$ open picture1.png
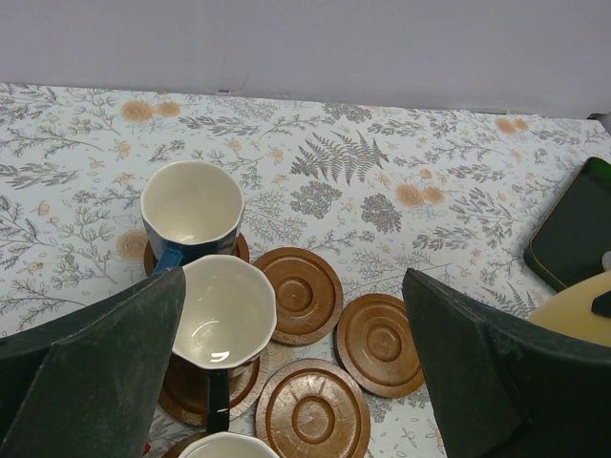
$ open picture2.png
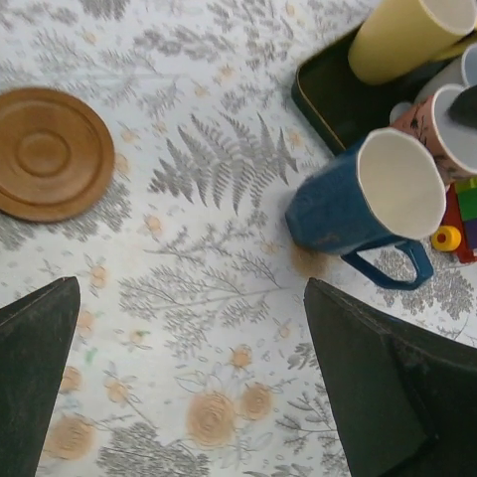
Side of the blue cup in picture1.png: left.
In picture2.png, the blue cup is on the right.
